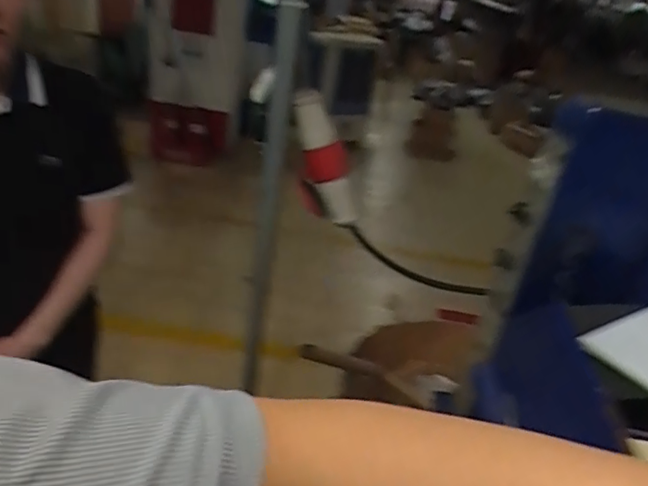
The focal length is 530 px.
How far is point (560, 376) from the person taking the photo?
1.872 feet

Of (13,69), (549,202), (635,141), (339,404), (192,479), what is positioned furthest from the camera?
(13,69)

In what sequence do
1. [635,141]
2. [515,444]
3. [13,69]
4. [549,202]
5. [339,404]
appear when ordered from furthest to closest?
[13,69] → [549,202] → [635,141] → [339,404] → [515,444]

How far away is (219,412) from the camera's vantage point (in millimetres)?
231

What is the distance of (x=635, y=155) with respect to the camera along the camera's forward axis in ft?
1.936

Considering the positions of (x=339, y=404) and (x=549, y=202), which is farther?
(x=549, y=202)

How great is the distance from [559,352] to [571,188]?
198 millimetres

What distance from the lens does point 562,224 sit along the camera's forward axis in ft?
2.198

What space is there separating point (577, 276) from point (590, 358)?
0.179 m

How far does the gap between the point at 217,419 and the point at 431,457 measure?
94 millimetres

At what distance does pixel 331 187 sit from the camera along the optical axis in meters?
0.870

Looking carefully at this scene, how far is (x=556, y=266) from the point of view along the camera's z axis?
70.6 centimetres

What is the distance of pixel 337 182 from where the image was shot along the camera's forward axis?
858 millimetres

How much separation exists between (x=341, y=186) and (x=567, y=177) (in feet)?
1.164

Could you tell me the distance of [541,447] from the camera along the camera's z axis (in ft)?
0.744

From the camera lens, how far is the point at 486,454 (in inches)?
8.98

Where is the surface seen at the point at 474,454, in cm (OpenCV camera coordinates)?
(6.5, 9.2, 22.9)

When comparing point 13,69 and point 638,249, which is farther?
point 13,69

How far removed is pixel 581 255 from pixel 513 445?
529 millimetres

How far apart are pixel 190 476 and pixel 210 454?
0.012m

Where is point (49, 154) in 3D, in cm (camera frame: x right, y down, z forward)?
(-49.4, -15.9, 94.8)

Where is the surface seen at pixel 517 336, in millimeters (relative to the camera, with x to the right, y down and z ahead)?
(244, 118, 667)

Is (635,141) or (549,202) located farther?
(549,202)
